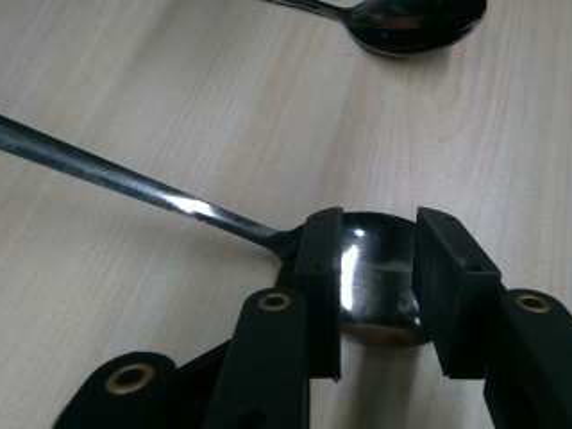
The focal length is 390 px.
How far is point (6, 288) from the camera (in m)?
0.10
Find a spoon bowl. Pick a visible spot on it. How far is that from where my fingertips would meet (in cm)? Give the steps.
Where the fingertips would meet: at (378, 240), depth ≈ 11.4 cm
Spoon bowl: at (376, 286), depth ≈ 9.4 cm
Forward = object depth − fingertip depth = 9.4 − 11.4 = -2.0 cm
Right of the fingertips ≈ -0.2 cm
Down from the fingertips ≈ 1.0 cm
Total distance = √(forward² + right² + down²) = √((-2.0)² + (-0.2)² + 1.0²) = 2.2 cm
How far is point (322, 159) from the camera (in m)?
0.13
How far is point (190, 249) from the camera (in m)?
0.11
